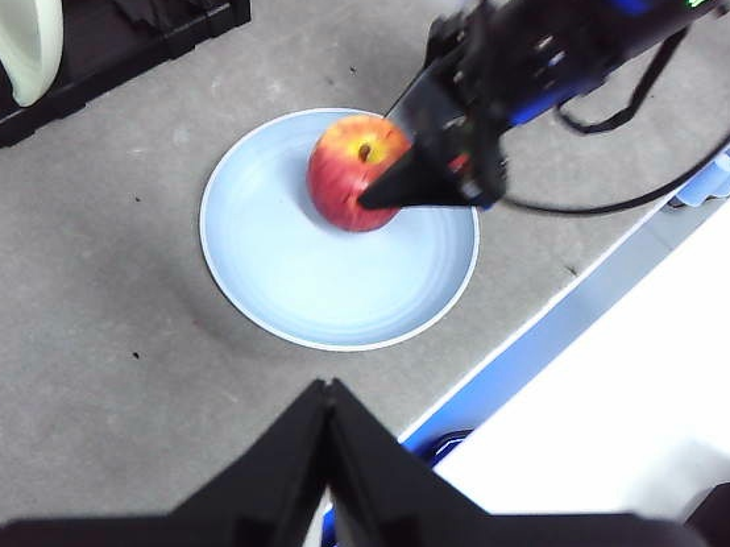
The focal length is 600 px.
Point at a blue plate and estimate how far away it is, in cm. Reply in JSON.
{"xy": [291, 278], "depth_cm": 42.4}
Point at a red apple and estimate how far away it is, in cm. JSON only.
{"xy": [349, 178], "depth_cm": 40.1}
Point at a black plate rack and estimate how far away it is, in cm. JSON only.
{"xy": [94, 28], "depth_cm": 50.9}
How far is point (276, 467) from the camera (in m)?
0.091
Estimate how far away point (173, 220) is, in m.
0.443
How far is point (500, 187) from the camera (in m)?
0.338
